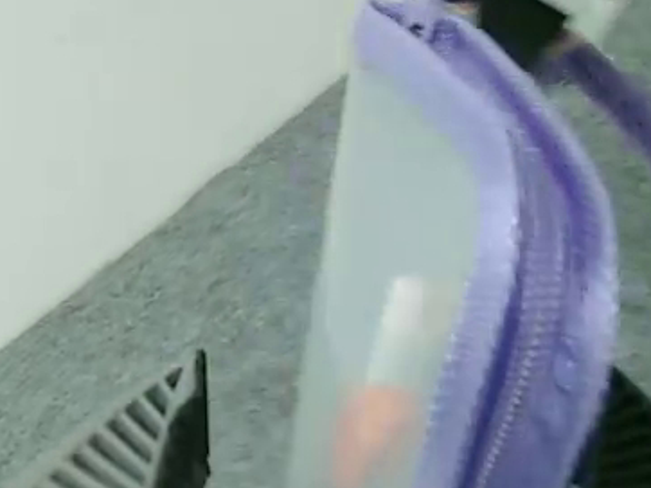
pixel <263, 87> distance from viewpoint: 59.7 centimeters.
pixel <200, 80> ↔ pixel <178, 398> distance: 46.8 centimeters.
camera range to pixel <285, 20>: 58.7 centimeters.
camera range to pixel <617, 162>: 39.9 centimeters.
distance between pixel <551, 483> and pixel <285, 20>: 52.7 centimeters.
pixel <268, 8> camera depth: 57.2 centimeters.
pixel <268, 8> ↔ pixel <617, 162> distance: 27.8 centimeters.
